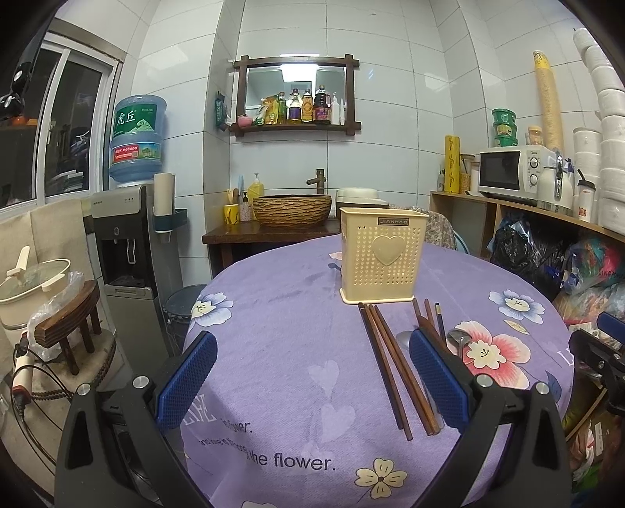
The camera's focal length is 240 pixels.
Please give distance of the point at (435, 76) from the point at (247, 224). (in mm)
approx. 1637 millimeters

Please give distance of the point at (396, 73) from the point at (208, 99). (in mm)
approx. 1184 millimeters

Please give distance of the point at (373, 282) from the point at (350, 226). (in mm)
approx. 104 millimeters

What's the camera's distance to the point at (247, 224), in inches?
approx. 46.7 inches

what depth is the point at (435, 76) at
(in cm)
approx. 113.6 centimeters

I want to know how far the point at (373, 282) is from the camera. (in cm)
approx. 39.0 centimeters

